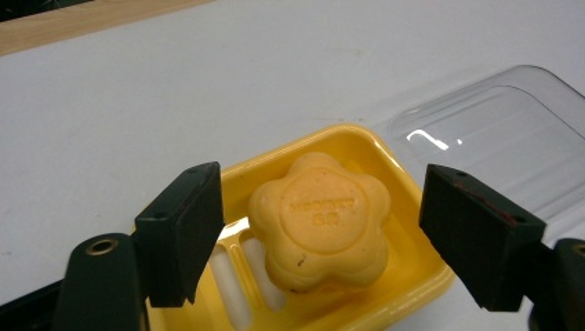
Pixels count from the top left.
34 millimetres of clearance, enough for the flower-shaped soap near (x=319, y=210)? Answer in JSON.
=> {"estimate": false}
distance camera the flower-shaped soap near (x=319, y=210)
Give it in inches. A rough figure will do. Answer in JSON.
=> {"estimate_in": 5}
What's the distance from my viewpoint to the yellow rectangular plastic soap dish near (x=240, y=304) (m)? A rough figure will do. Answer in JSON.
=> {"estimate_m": 0.14}
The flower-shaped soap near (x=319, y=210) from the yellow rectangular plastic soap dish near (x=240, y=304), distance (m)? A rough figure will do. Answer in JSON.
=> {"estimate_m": 0.06}
